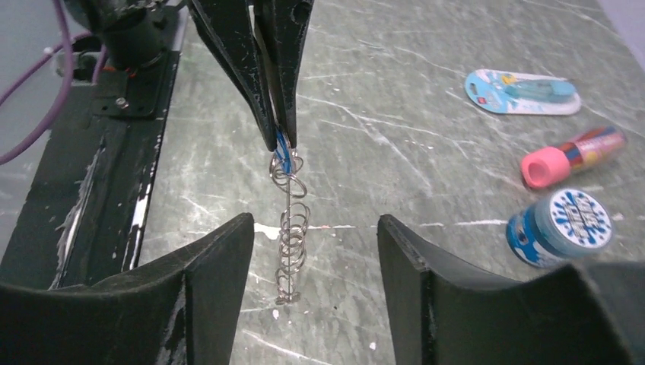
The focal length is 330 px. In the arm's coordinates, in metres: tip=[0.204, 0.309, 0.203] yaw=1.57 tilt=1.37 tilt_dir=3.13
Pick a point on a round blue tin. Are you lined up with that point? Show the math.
Round blue tin: pixel (560, 231)
Spot straight below the gripper: (305, 295)
Offset right in the image ≈ 0.228 m
Offset up in the image ≈ 0.048 m
Image right, in the arm's axes = (cos(yaw), sin(yaw)) = (cos(1.57), sin(1.57)) = (0.001, 1.000)
Image up, in the arm's axes = (-sin(yaw), cos(yaw)) = (-1.000, 0.001)
Move = offset right × image right + offset up × image up = 0.228 × (0.001, 1.000) + 0.048 × (-1.000, 0.001) = (-0.048, 0.228) m
Goal = tip + move = (0.204, 0.309) + (-0.048, 0.228) = (0.156, 0.537) m
Length of the move = √((-0.048)² + 0.228²) = 0.233 m
Lined up (within 0.02 m)? 0.233 ≥ 0.02, so no
